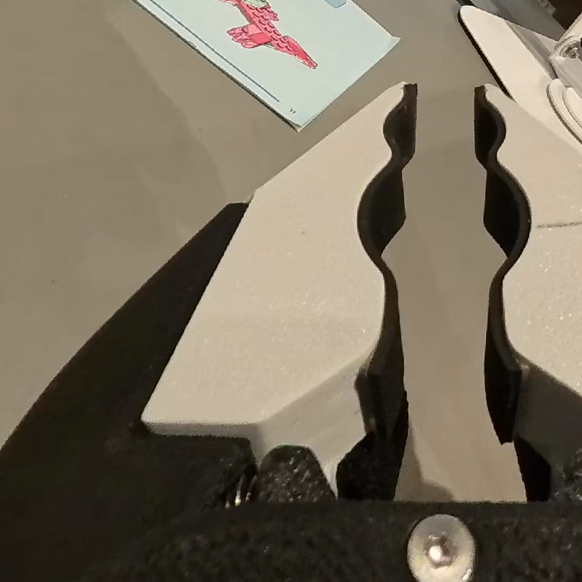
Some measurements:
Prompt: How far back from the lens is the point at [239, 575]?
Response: The range from the camera to the point at [239, 575] is 5.9 cm.

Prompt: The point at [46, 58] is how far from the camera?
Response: The distance from the camera to the point at [46, 58] comes out to 19.9 cm.

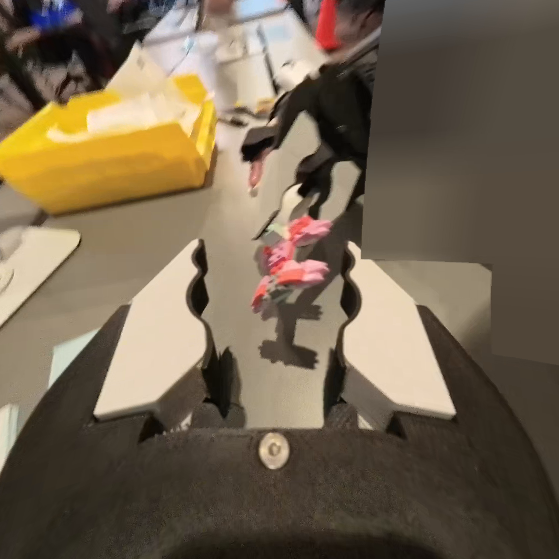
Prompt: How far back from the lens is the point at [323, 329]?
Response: The range from the camera to the point at [323, 329] is 24.2 cm.

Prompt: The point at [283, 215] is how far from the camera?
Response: The distance from the camera to the point at [283, 215] comes out to 33.6 cm.

